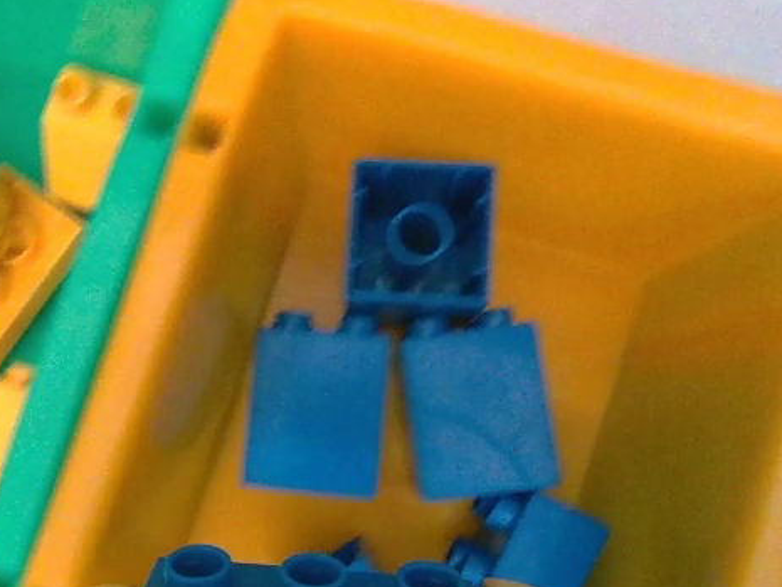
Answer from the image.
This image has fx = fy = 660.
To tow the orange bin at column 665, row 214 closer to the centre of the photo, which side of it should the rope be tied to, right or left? left
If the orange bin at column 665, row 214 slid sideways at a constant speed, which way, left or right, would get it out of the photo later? left
